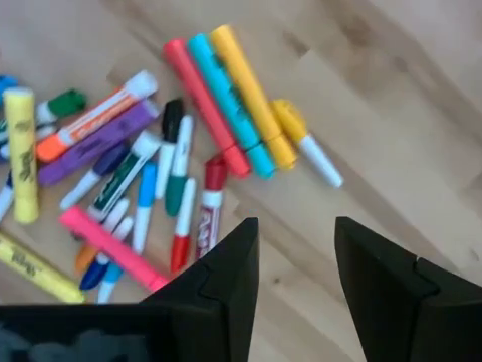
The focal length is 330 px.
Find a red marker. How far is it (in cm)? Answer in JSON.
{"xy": [176, 53], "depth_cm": 25.0}
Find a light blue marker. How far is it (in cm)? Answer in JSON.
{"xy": [225, 92], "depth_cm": 25.4}
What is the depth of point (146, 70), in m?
0.269
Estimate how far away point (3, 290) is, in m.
0.323
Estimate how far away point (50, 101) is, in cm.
26.8
